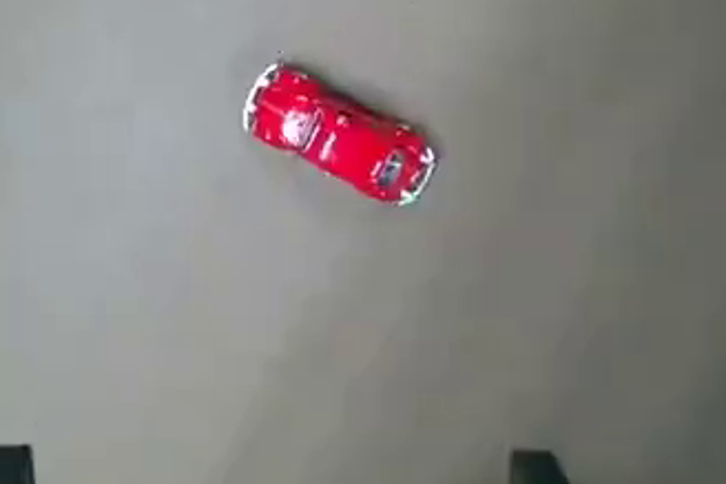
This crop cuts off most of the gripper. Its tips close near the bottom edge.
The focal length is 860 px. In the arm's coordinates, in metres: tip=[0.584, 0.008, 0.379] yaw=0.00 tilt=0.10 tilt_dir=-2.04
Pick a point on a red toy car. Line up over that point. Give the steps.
Red toy car: pixel (375, 153)
Where the gripper would land: (344, 149)
Offset right in the image ≈ 0.017 m
Offset up in the image ≈ -0.002 m
Image right, in the arm's axes = (cos(yaw), sin(yaw)) = (cos(0.00), sin(0.00)) = (1.000, 0.000)
Image up, in the arm's axes = (-sin(yaw), cos(yaw)) = (0.000, 1.000)
Move = offset right × image right + offset up × image up = 0.017 × (1.000, 0.000) + (-0.002) × (0.000, 1.000) = (0.017, -0.002) m
Target = tip + move = (0.584, 0.008) + (0.017, -0.002) = (0.601, 0.006) m
Length of the move = √(0.017² + (-0.002)²) = 0.017 m
Already lined up (within 0.02 m)? 0.017 < 0.02, so yes
